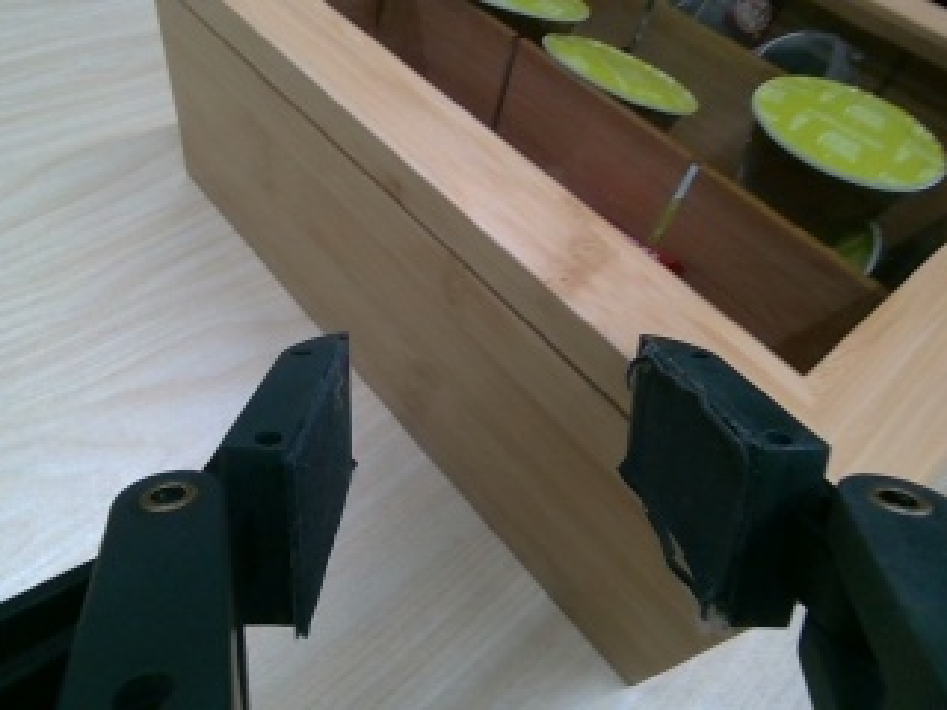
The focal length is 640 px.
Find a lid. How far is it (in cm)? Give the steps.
Position in the image: (836, 125)
Edges: (757, 94), (942, 173)
Span in the image = √((942 - 757)² + (173 - 94)²) = 201 px
True span ≈ 5.2 cm
Depth = focal length × true span / span in the image = 640 × 5.2 / 201 = 16.6 cm
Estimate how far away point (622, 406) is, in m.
0.111
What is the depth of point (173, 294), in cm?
21.2
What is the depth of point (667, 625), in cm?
13.4
